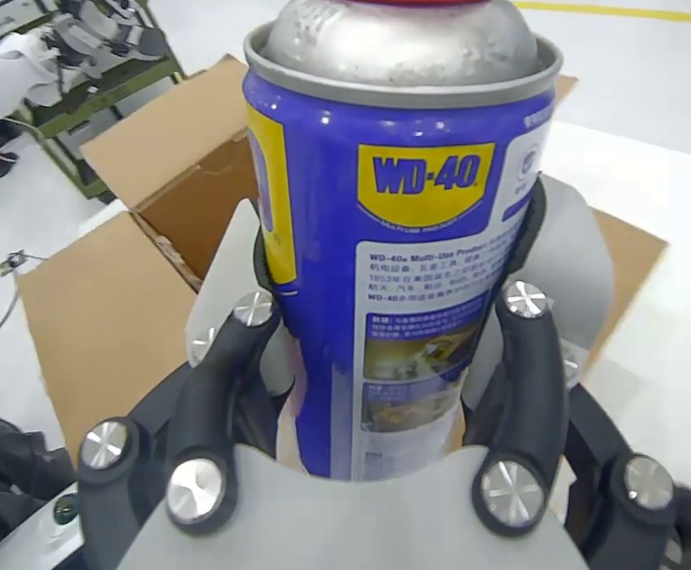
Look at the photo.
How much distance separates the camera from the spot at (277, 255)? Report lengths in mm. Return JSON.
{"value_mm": 94}
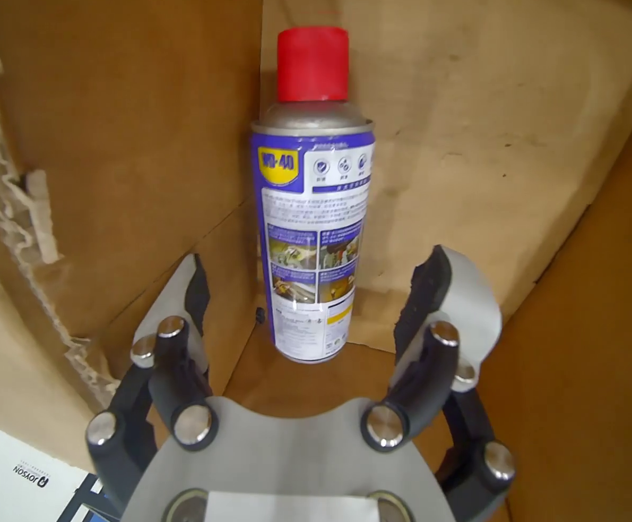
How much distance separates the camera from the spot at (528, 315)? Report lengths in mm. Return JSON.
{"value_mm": 204}
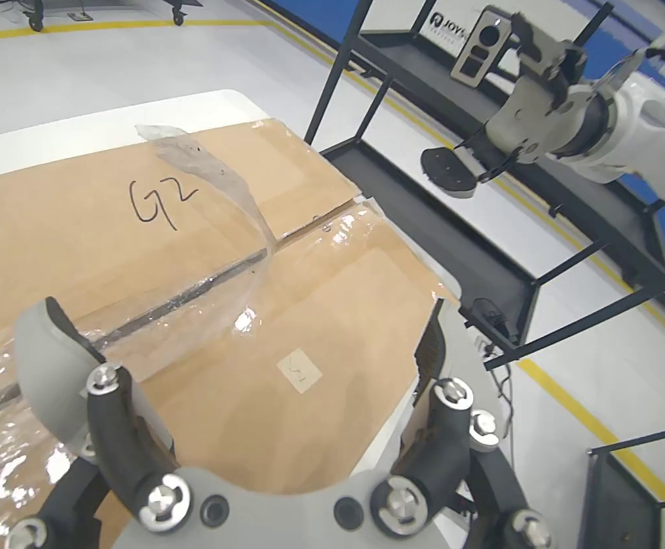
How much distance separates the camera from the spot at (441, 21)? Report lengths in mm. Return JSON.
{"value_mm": 2371}
